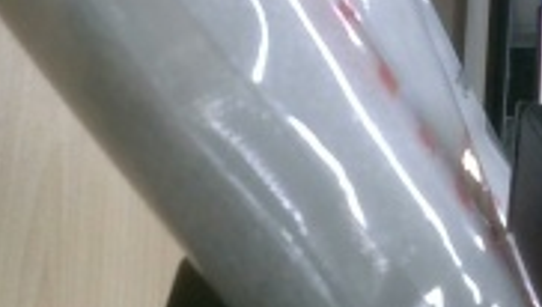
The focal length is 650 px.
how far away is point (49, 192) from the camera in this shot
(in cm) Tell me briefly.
Relative to the camera, point (49, 192) sits at a depth of 29.5cm.
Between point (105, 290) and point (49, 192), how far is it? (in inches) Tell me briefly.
A string stretched from point (49, 192) to point (105, 290) would measure 2.7in.
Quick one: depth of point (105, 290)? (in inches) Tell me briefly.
Along the camera's viewing axis, point (105, 290) is 13.4in out.
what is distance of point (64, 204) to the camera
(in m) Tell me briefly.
Point (64, 204) appears at a camera distance of 0.306m.
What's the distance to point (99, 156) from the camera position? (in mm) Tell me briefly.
The distance between the lens and point (99, 156) is 325mm.
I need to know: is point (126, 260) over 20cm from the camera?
yes
